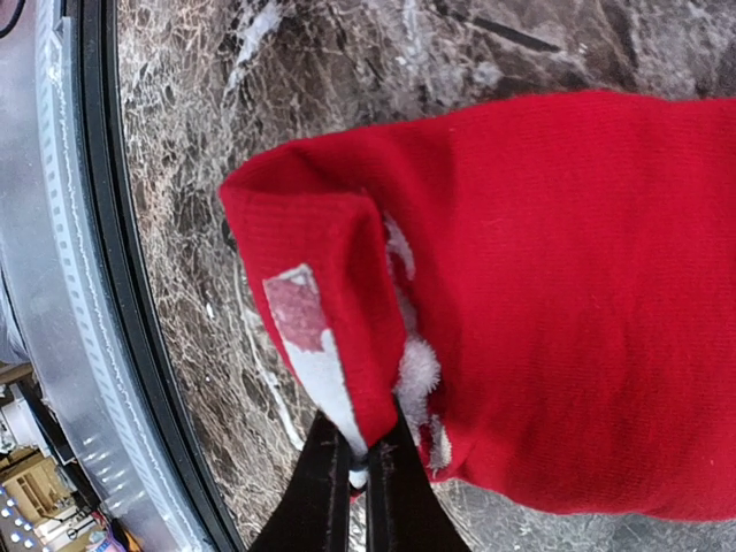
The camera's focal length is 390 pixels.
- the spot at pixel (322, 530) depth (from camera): 0.043 meters.
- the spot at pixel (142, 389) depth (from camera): 0.195 meters.
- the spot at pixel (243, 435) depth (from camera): 0.145 meters.
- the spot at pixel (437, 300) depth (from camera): 0.070 meters.
